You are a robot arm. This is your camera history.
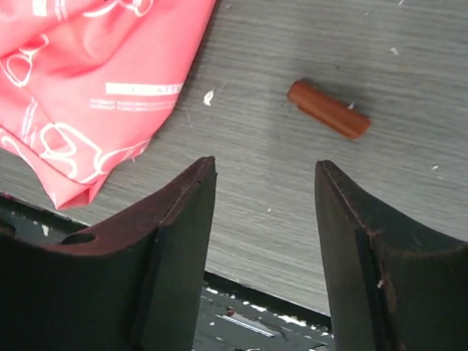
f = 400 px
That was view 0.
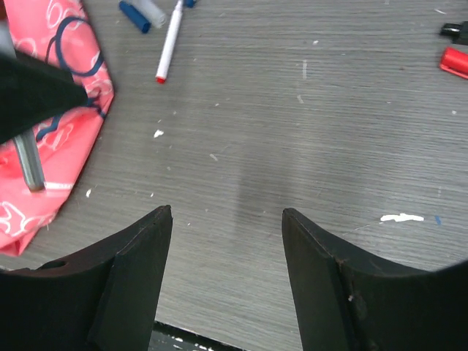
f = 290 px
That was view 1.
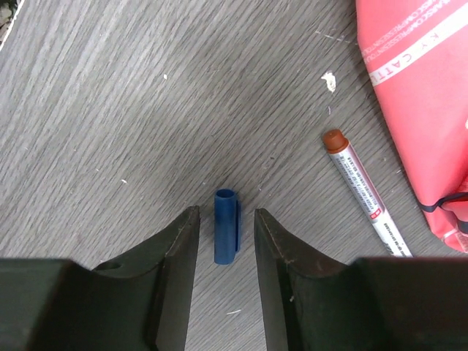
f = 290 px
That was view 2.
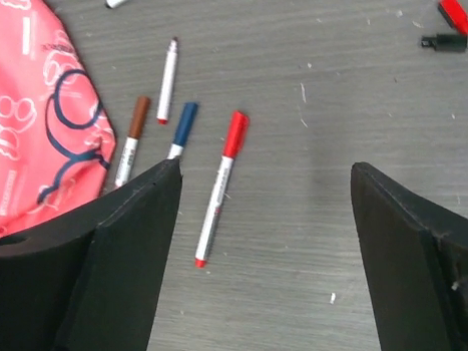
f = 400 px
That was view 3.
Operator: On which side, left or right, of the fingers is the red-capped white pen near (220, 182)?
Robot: Should be left.
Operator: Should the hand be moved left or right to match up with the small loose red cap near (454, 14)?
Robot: Looks like right.
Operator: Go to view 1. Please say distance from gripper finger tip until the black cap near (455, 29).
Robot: About 22.8 cm.
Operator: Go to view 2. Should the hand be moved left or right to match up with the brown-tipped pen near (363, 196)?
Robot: Right, judging by the image.
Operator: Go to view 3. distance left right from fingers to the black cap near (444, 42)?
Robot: Roughly 13.8 cm to the right for the black cap near (444, 42).
